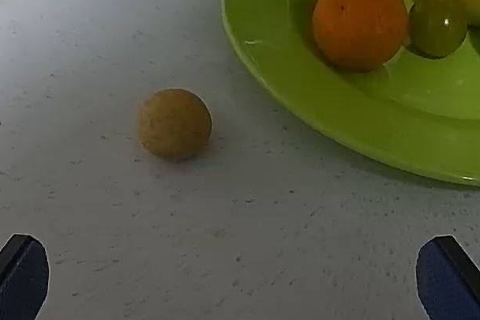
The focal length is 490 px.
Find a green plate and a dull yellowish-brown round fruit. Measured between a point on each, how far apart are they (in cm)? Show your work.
Green plate: pixel (459, 120), depth: about 18.5 cm
Dull yellowish-brown round fruit: pixel (174, 120), depth: about 17.4 cm
Difference across the image: about 11.4 cm
Depth difference = 18.5 - 17.4 = 1.1 cm
Straight-line distance = sqrt(difference across the image^2 + depth difference^2) = sqrt(11.4^2 + 1.1^2) = 11.5 cm
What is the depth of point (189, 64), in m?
0.227
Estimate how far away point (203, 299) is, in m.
0.146
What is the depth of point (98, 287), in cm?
15.0
